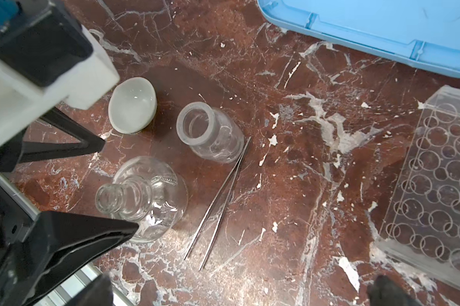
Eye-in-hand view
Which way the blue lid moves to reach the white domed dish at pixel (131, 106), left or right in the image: left.
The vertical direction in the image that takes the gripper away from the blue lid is down.
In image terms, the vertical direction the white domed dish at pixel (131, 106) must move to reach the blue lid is up.
